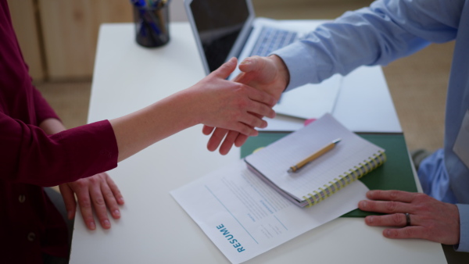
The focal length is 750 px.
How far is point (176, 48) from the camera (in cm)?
155.1
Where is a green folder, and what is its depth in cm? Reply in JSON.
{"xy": [375, 177], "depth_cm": 123.4}
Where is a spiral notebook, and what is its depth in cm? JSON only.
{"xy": [321, 167], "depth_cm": 122.9}
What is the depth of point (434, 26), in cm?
133.0
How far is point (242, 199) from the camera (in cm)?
119.2
